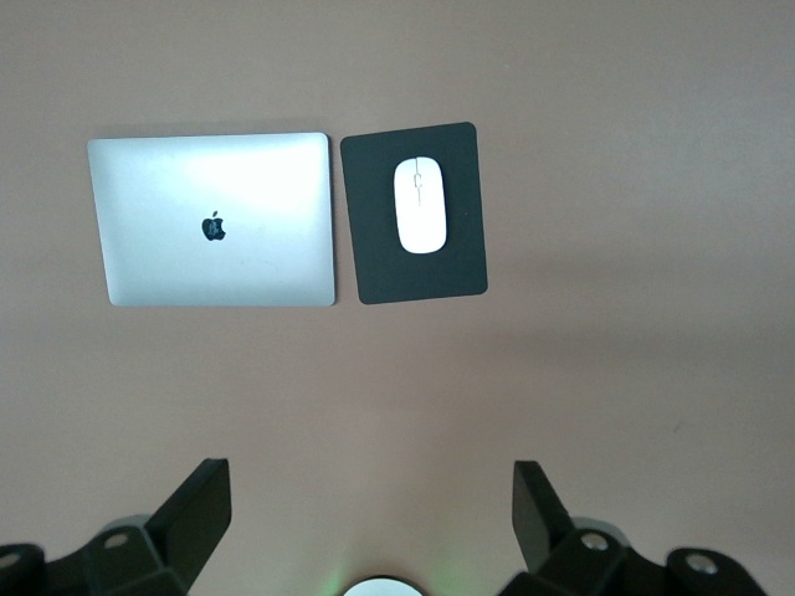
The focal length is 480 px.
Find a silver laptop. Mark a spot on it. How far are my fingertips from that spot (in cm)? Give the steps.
Where the fingertips would meet: pixel (371, 485), depth: about 16.4 cm
Silver laptop: pixel (211, 220), depth: about 60.2 cm
Ahead = object depth - fingertip depth = 60.2 - 16.4 = 43.8 cm
Right of the fingertips: about -22.8 cm
Down from the fingertips: about -16.6 cm
Total distance = sqrt(ahead^2 + right^2 + down^2) = sqrt(43.8^2 + (-22.8)^2 + (-16.6)^2) = 52.1 cm
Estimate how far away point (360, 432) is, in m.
0.659
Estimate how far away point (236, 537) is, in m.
0.707
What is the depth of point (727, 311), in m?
0.596
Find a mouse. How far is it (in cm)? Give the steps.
Position in the image: (420, 211)
Opposite edges: (417, 157), (423, 253)
Apparent size = sqrt((423 - 417)^2 + (253 - 157)^2) = 96 px
Real size: about 11.5 cm
Distance from the camera = focal length * real size / apparent size = 480 * 11.5 / 96 = 57.5 cm
